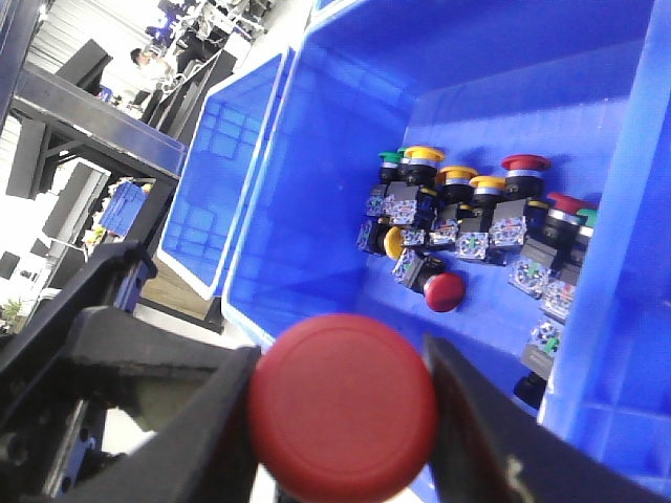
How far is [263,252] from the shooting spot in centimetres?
56.2

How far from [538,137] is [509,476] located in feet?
1.415

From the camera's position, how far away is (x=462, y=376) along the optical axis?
9.3 centimetres

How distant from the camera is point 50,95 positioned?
0.899 meters

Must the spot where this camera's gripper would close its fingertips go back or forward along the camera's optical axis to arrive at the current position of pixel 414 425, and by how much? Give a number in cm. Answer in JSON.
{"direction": "back", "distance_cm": 2.3}

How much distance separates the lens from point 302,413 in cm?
9.4

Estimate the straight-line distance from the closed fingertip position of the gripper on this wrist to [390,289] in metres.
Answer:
0.457

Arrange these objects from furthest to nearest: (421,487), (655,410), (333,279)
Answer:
1. (333,279)
2. (421,487)
3. (655,410)

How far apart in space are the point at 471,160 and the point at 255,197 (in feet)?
0.748

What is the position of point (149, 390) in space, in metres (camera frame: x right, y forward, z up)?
(-0.055, 0.156, -0.045)

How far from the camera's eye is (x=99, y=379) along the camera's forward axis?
0.158m

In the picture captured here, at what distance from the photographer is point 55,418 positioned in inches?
6.14

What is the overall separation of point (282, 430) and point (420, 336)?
430mm

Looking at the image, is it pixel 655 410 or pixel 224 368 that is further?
pixel 655 410

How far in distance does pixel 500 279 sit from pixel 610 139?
0.137 m

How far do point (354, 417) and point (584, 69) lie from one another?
1.398 ft

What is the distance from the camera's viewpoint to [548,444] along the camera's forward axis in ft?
0.240

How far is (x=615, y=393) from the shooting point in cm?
20.0

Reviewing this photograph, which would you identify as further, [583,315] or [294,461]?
[583,315]

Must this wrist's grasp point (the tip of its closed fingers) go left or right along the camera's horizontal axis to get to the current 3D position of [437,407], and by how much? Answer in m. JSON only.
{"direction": "right", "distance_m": 0.017}

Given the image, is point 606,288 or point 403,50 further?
point 403,50

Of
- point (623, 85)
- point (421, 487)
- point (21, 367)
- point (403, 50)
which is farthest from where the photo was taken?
point (403, 50)

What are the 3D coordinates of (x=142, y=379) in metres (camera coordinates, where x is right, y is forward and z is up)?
(-0.056, 0.153, -0.041)

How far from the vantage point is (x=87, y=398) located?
16.5cm

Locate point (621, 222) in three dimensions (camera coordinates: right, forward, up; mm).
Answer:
(107, 192, 6)

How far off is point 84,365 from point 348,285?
468 mm

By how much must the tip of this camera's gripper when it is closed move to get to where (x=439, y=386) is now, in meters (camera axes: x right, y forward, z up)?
(0.018, -0.017, 0.004)
